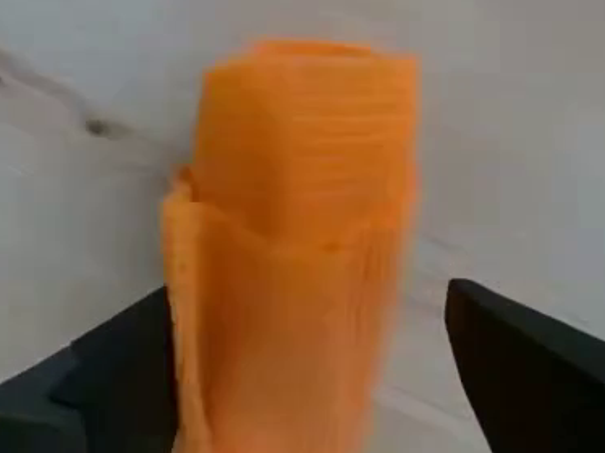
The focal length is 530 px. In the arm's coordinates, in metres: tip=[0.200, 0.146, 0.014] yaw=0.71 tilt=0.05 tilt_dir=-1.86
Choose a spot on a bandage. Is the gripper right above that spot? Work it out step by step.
Bandage: at (291, 256)
Where the gripper would land: (326, 300)
Offset right in the picture ≈ -0.007 m
Offset up in the picture ≈ 0.016 m
Picture right, in the arm's axes = (cos(yaw), sin(yaw)) = (cos(0.71), sin(0.71)) = (0.758, 0.652)
Picture up, in the arm's axes = (-sin(yaw), cos(yaw)) = (-0.652, 0.758)
Move = offset right × picture right + offset up × picture up = -0.007 × (0.758, 0.652) + 0.016 × (-0.652, 0.758) = (-0.016, 0.008) m
Target = tip + move = (0.200, 0.146) + (-0.016, 0.008) = (0.184, 0.154) m
Distance to move = √((-0.016)² + 0.008²) = 0.018 m
Lined up (within 0.02 m)? 0.018 < 0.02, so yes
